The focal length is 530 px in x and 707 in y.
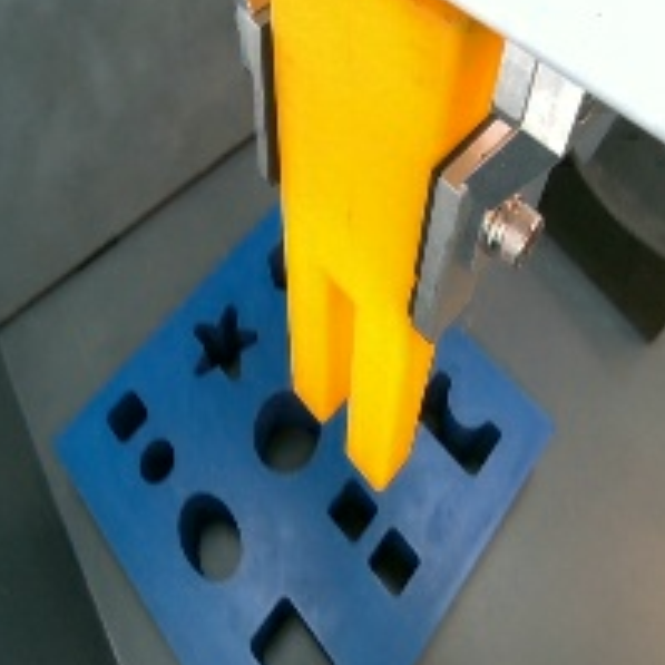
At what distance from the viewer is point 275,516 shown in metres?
0.31

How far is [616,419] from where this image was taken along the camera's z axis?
0.38 meters

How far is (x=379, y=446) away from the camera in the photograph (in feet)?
0.67

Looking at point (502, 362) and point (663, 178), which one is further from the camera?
point (663, 178)

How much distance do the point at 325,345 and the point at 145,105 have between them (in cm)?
32.3

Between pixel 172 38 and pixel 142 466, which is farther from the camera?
pixel 172 38

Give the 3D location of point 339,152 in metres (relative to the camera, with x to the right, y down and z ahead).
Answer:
(0.002, -0.033, 0.129)

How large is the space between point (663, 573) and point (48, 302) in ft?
1.58

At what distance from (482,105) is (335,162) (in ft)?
0.13

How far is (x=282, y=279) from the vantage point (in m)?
0.41

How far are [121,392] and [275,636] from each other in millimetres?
156

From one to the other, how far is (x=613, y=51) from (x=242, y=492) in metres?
0.29

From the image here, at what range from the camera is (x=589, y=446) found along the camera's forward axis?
0.38 m

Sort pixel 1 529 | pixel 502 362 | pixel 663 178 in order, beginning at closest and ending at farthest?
pixel 1 529
pixel 502 362
pixel 663 178

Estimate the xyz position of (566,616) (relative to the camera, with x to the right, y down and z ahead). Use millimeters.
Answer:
(149, 136, 333)

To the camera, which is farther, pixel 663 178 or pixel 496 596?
pixel 663 178

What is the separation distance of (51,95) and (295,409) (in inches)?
10.82

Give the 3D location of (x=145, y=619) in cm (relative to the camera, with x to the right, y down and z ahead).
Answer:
(-12.2, 14.1, 33.8)

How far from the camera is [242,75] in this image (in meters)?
0.47

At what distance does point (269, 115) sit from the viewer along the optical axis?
14.8 centimetres

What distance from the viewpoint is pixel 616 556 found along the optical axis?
1.136ft

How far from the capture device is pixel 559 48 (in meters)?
0.07

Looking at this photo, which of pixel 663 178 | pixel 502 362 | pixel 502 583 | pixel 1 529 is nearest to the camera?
pixel 1 529
